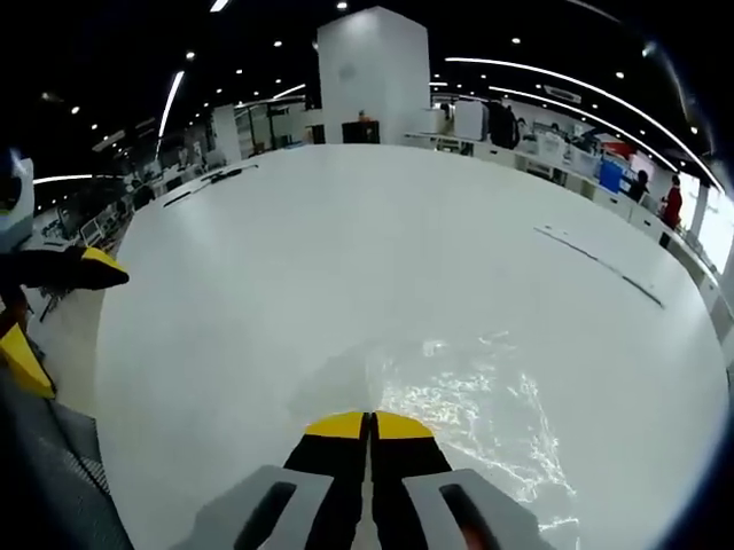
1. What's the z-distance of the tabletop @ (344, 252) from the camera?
255 mm.
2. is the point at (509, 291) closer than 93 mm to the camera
No.
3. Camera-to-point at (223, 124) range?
3797 mm.
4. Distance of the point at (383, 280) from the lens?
217 mm.
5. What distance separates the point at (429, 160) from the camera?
685 mm.
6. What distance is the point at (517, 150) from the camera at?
1578 mm.
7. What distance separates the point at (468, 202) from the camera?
376 mm.
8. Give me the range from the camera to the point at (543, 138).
1347 mm.
